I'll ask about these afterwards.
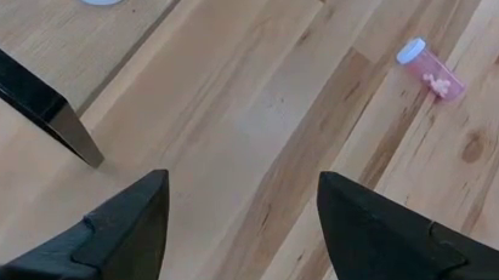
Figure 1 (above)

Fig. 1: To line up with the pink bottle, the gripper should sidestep right.
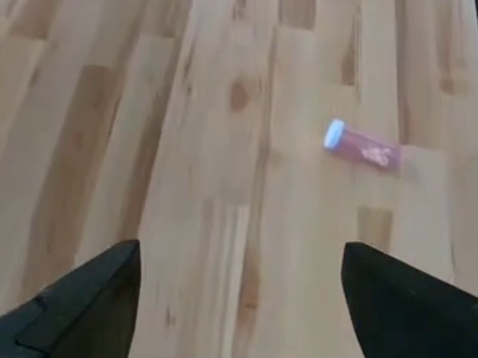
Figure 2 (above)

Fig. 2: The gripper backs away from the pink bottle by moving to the left.
